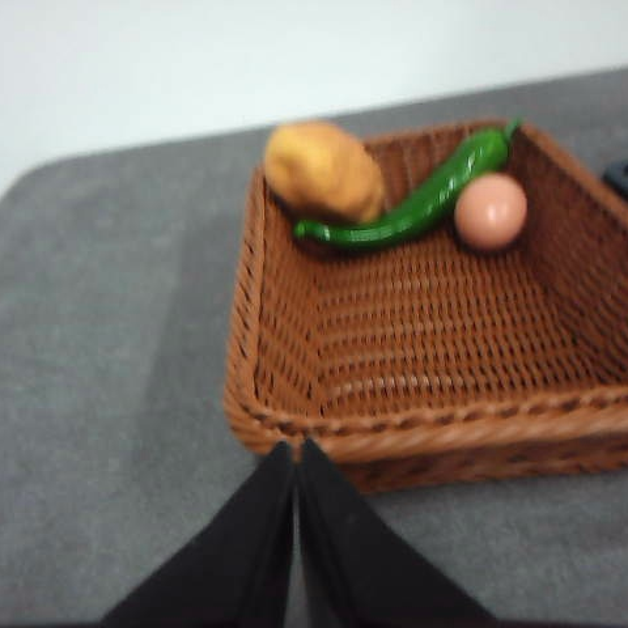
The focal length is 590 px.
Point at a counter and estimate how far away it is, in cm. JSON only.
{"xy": [66, 394], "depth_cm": 33.6}
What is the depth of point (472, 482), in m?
0.25
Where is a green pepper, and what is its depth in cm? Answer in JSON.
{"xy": [418, 202], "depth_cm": 38.8}
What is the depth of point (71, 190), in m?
0.61
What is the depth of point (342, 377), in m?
0.30
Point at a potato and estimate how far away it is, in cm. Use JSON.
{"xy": [325, 172], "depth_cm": 35.4}
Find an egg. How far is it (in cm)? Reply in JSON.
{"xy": [489, 211], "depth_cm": 35.1}
